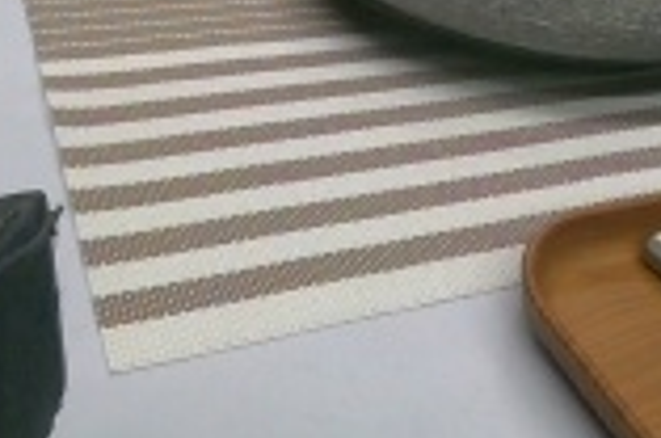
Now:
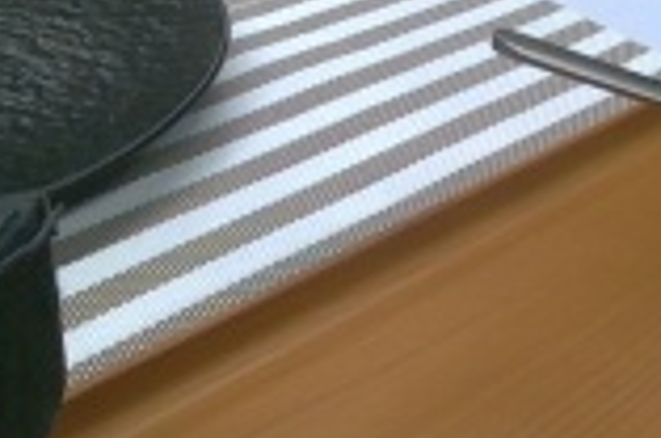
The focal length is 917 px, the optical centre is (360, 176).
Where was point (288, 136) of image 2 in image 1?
out of view
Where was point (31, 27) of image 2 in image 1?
out of view
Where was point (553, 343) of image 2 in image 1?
out of view
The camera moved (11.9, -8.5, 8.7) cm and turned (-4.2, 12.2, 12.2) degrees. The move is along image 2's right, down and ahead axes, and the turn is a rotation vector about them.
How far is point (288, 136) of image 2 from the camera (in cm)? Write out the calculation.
Match in image 1: out of view, so can't triangulate
Depth by eye ≈ 30.2 cm
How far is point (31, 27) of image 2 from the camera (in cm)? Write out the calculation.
Match in image 1: out of view, so can't triangulate
Depth by eye ≈ 33.7 cm
